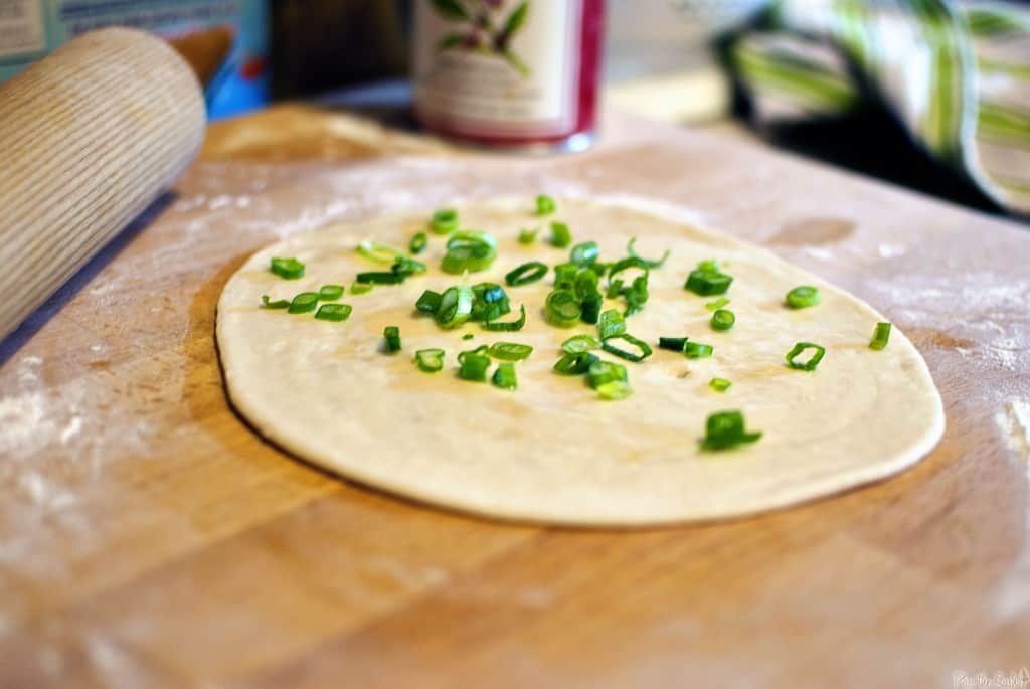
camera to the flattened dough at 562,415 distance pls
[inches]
17.7
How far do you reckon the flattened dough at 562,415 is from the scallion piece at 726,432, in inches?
1.8
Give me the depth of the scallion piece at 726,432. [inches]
17.2
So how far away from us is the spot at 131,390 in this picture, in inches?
18.1
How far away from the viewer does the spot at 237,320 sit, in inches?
19.3
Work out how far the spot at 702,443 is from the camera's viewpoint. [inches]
17.3
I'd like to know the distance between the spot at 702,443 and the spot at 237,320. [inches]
5.8
